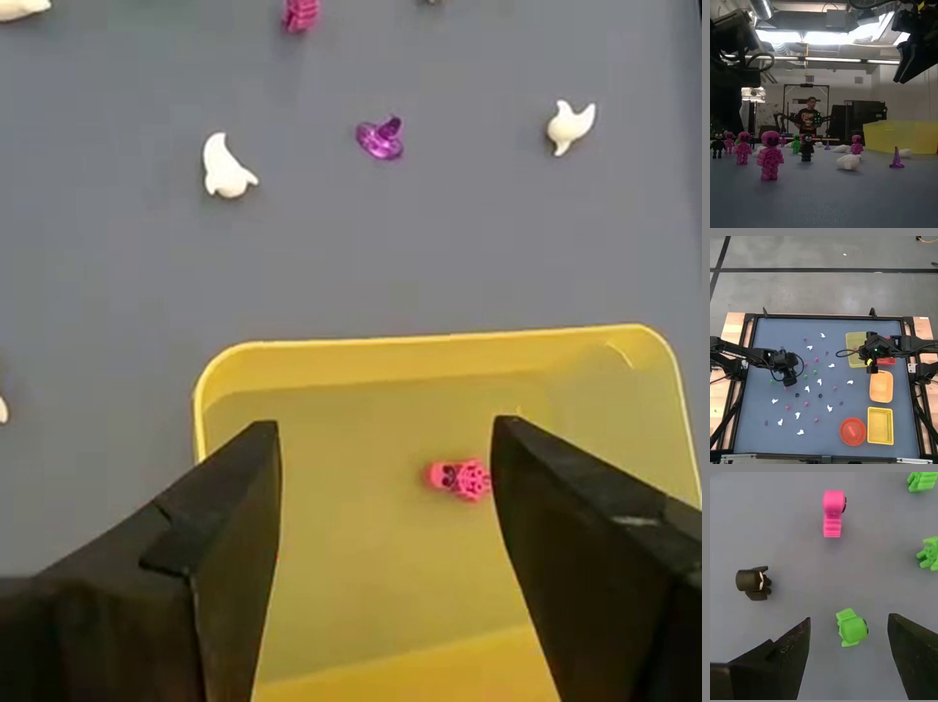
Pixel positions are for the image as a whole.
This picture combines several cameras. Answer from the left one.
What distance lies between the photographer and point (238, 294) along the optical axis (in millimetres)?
262

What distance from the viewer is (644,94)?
36.9cm

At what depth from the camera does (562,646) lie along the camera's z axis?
0.274ft

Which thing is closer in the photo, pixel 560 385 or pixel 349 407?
pixel 349 407

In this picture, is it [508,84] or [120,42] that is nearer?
[120,42]

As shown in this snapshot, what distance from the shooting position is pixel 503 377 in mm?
296

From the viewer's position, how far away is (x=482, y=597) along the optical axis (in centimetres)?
27.4

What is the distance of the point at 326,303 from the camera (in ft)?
0.903

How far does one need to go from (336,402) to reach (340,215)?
0.277 ft

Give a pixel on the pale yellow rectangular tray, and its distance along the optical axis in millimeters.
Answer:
(581, 391), 288 millimeters

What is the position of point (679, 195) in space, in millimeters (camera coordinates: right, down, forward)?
(184, -87, 363)

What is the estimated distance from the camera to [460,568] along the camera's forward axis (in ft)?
0.895

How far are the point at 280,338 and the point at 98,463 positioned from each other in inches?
3.39

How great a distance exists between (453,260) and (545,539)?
0.743ft

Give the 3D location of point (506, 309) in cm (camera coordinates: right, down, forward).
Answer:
(7.4, -2.0, 30.8)

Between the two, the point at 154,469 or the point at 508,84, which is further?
the point at 508,84

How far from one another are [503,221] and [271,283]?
0.124 metres

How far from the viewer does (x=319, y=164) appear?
0.287m
